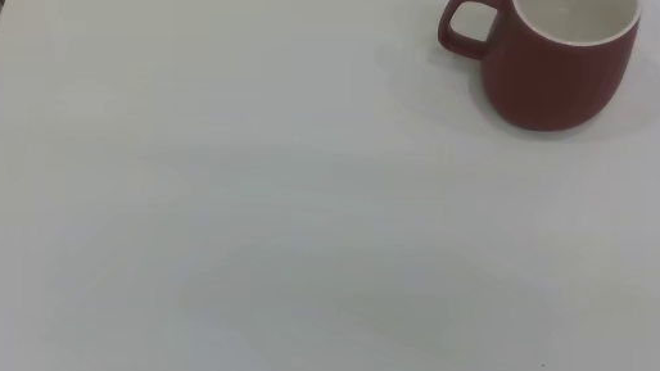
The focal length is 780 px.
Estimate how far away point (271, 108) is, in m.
0.559
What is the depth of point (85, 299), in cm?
50.5
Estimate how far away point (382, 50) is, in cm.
57.6
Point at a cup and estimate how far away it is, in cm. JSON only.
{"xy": [555, 53], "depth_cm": 47.8}
